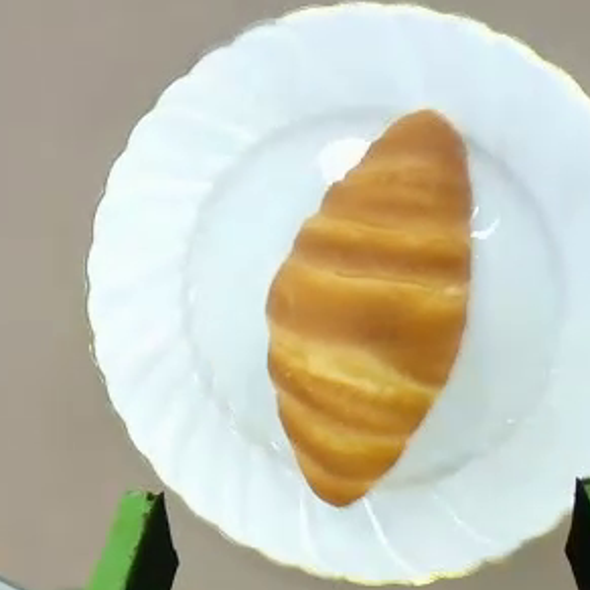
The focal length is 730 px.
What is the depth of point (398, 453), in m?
0.259
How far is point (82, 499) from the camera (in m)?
0.321
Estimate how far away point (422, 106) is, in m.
0.255
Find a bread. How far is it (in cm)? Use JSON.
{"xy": [372, 299], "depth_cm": 23.6}
